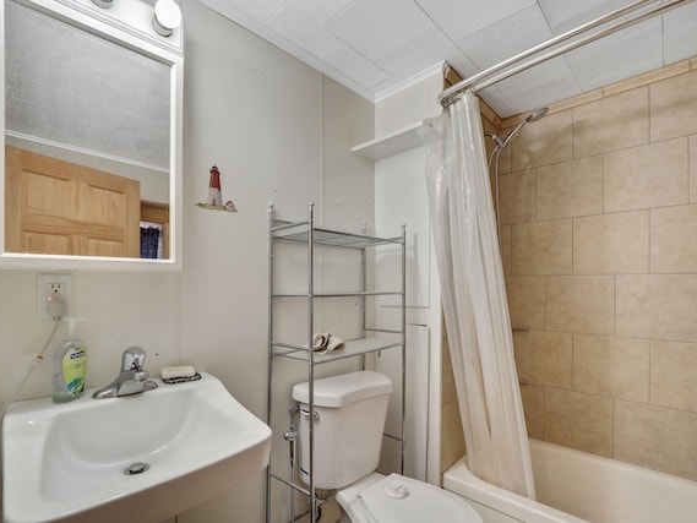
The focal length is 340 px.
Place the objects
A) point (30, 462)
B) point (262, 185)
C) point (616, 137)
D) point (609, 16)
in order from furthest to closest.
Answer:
1. point (616, 137)
2. point (262, 185)
3. point (609, 16)
4. point (30, 462)

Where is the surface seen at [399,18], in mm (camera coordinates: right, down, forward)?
(198, -933, 1328)

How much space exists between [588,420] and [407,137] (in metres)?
1.68

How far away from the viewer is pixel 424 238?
5.49 feet

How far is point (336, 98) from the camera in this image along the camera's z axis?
5.62ft

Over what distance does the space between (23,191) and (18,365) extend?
442 millimetres

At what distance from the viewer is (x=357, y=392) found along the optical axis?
138 cm

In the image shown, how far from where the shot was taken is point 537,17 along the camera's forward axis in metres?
1.31

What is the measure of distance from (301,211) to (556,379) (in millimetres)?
1597

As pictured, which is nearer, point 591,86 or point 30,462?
point 30,462

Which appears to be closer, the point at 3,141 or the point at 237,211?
the point at 3,141

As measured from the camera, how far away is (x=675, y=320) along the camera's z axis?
60.3 inches

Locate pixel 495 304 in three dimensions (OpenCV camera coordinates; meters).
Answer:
(0.58, 0.17, 1.37)

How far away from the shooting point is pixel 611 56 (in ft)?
4.92

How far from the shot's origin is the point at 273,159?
4.75 ft

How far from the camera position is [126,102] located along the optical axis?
1.01 m

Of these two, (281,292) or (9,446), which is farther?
(281,292)

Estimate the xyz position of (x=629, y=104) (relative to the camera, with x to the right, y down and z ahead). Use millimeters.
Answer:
(1346, -752, 1667)

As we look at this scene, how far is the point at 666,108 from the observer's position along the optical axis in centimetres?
157

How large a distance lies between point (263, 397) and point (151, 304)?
1.89 ft

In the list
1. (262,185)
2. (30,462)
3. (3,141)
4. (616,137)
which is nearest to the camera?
(30,462)

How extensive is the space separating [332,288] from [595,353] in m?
1.35

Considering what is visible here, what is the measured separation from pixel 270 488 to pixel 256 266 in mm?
877
